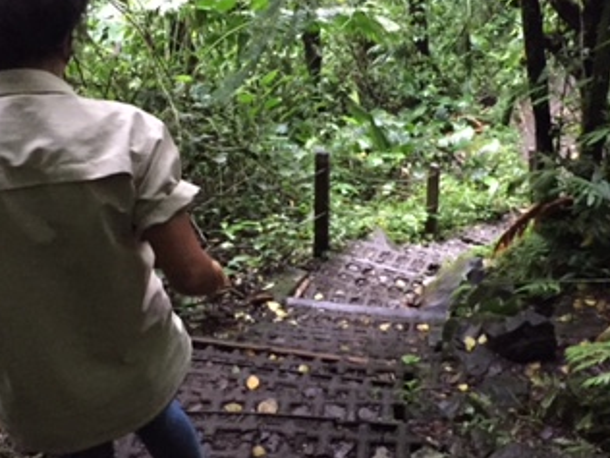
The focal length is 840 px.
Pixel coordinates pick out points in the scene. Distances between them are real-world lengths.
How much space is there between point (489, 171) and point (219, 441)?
23.7ft

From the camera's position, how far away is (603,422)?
2.95m

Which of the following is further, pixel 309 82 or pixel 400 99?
pixel 400 99

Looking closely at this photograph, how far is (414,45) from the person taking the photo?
11288 millimetres

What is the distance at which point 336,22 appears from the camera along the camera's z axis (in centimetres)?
592

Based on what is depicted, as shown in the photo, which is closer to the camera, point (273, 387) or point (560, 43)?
point (273, 387)

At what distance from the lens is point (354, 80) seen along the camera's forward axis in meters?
11.3

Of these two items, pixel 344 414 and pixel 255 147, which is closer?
pixel 344 414

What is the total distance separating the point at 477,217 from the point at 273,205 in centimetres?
268

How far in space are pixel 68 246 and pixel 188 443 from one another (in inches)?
30.0

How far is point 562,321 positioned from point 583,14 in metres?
1.61

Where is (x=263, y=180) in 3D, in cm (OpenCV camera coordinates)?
(-34, -40, 687)

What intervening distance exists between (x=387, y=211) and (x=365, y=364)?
4590 millimetres

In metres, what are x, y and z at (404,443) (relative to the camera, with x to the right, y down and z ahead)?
(0.37, 0.78, 3.16)

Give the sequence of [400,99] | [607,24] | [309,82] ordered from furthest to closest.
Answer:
[400,99] > [309,82] > [607,24]

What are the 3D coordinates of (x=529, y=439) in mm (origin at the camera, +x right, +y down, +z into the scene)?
(808, 749, 3067)

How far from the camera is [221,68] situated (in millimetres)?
6479

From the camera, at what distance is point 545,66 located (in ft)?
14.9

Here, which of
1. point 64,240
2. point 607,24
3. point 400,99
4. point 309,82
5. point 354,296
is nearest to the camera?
point 64,240

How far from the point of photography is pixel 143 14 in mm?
6156

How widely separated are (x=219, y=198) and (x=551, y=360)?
331 cm

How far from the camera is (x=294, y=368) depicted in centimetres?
403

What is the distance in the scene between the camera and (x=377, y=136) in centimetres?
795
